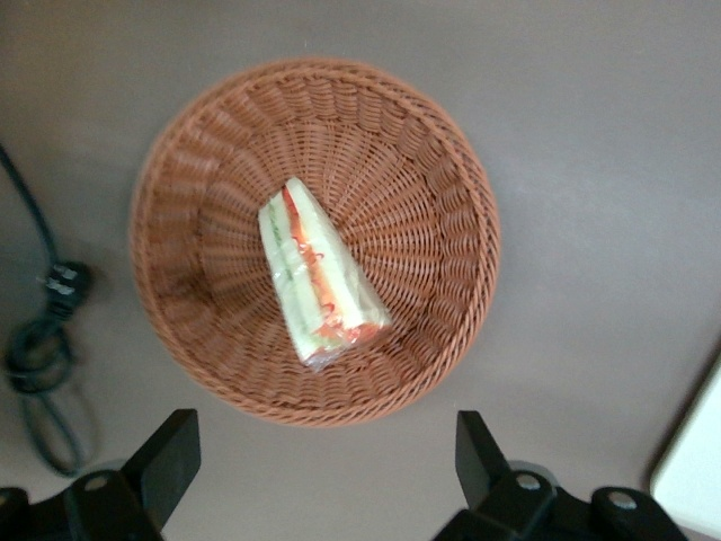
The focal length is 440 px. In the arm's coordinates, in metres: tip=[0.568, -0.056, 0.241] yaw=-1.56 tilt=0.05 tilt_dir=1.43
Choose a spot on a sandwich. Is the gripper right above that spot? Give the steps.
Sandwich: pixel (316, 276)
Spot straight below the gripper: (352, 329)
Gap right in the image: about -0.026 m
Gap up in the image: about 0.031 m
Image right, in the arm's axes = (cos(yaw), sin(yaw)) = (cos(-1.56), sin(-1.56)) = (0.011, -1.000)
Image up, in the arm's axes = (-sin(yaw), cos(yaw)) = (1.000, 0.011)
Move = gap right * image right + gap up * image up = -0.026 * (0.011, -1.000) + 0.031 * (1.000, 0.011) = (0.031, 0.026) m
Target = tip + move = (0.568, -0.056) + (0.031, 0.026) = (0.599, -0.030) m
Length of the move = sqrt(0.031^2 + 0.026^2) = 0.040 m
Lined up (within 0.02 m)? 0.040 >= 0.02, so no
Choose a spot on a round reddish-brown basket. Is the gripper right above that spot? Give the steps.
Round reddish-brown basket: pixel (451, 169)
Spot straight below the gripper: (352, 329)
Gap right in the image: about 0.073 m
Gap up in the image: about 0.104 m
Image right, in the arm's axes = (cos(yaw), sin(yaw)) = (cos(-1.56), sin(-1.56)) = (0.011, -1.000)
Image up, in the arm's axes = (-sin(yaw), cos(yaw)) = (1.000, 0.011)
Move = gap right * image right + gap up * image up = 0.073 * (0.011, -1.000) + 0.104 * (1.000, 0.011) = (0.105, -0.072) m
Target = tip + move = (0.568, -0.056) + (0.105, -0.072) = (0.673, -0.128) m
Length of the move = sqrt(0.105^2 + (-0.072)^2) = 0.127 m
Lined up (within 0.02 m)? 0.127 >= 0.02, so no
